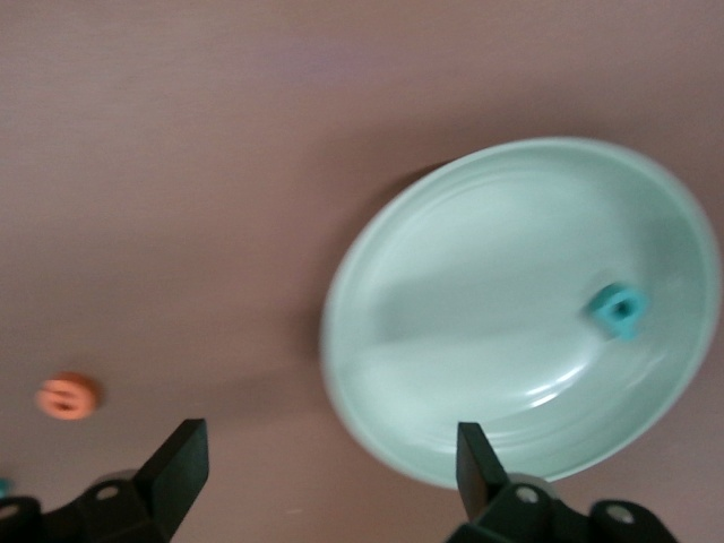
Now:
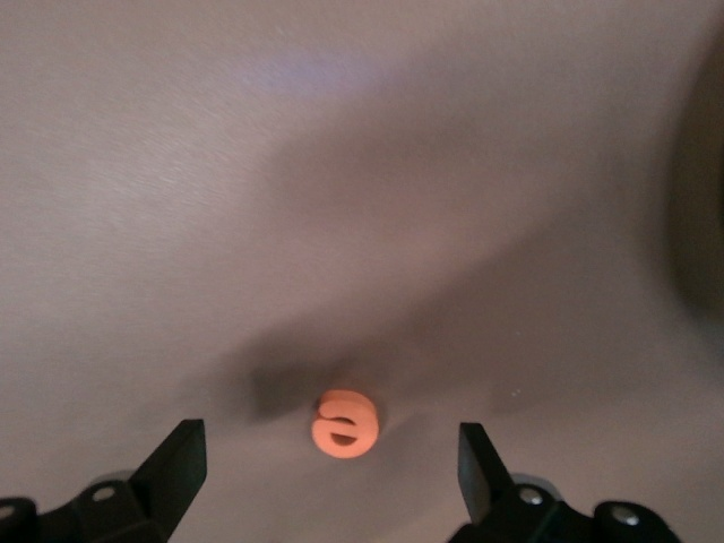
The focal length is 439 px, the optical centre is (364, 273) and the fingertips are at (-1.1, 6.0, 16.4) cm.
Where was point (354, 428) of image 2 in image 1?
[76, 400]
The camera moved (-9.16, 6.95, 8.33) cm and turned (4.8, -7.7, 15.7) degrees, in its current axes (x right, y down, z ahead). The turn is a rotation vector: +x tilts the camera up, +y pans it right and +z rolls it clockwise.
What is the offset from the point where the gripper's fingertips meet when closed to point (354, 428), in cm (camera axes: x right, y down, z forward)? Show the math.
Same point in image 1: (76, 400)
Lens distortion: small
Corrected for the turn = (76, 400) rotated by (-4.8, 7.7, -15.7) degrees = (192, 494)
Shift in x = 192 − 354 = -162 px
Pixels from centre = 192 − 364 = -172 px
Depth = (focal length × move right − pixels from centre × move ahead) / shift = (439 × (-9.16) − (-172) × 8.33) / (-162) = (-4021.24 − (-1432.76)) / (-162) = -2588.48 / (-162) = 16.0 cm
Right of the camera = (x − centre x) × depth / focal length = (354 − 364) × 16.0 / 439 = -0.4 cm
Down from the camera = (y − centre y) × depth / focal length = (428 − 273) × 16.0 / 439 = 5.6 cm
From the fingertips = (right, down, depth) − fingertips = (-0.4, 5.6, 16.0) − (-1.1, 6.0, 16.4) = (0.7, -0.4, -0.4) cm
Between the fingers? yes
